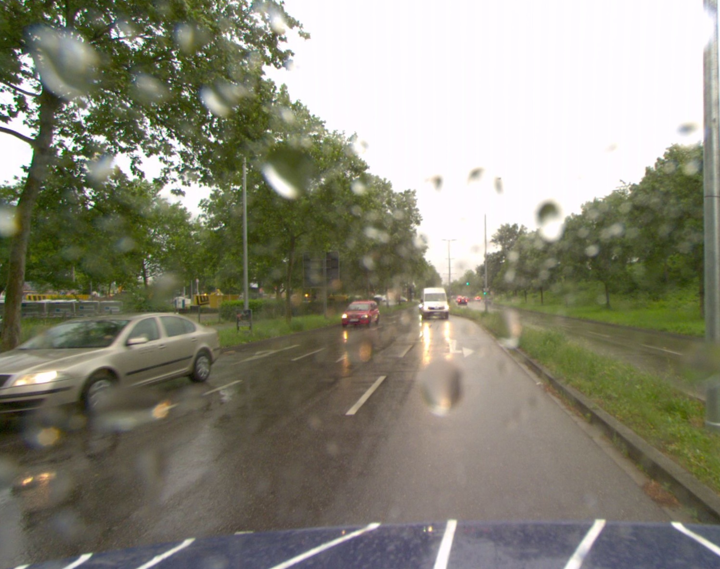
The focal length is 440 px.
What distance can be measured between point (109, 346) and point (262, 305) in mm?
32961

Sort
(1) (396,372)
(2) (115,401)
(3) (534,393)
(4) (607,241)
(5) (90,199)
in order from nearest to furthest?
(3) (534,393) < (2) (115,401) < (1) (396,372) < (5) (90,199) < (4) (607,241)

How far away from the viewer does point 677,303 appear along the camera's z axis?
28.3m

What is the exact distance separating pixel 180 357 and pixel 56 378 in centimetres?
240

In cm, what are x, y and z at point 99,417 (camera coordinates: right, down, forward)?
(-356, 192, 715)

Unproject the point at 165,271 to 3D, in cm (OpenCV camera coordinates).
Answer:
(-2022, -124, 5383)

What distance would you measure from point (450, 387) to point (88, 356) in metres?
5.71

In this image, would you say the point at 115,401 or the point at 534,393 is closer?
the point at 534,393

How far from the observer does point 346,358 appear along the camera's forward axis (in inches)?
519

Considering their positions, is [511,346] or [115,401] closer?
[115,401]

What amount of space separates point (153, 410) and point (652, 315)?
94.0 feet

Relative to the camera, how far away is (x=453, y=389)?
7.77 metres

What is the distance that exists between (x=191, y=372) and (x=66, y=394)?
8.76 feet

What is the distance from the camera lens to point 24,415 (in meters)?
6.53

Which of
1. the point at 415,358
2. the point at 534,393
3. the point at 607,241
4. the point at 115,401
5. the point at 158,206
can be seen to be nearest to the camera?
the point at 534,393

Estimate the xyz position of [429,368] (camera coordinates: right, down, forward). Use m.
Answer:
(1.73, 2.00, 10.19)

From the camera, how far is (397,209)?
4872 cm

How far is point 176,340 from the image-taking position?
31.5ft

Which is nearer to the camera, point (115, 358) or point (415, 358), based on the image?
point (115, 358)

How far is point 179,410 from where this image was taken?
771 centimetres

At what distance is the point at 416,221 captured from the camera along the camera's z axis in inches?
1951

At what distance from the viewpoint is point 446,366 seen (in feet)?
33.9

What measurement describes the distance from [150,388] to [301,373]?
337 cm
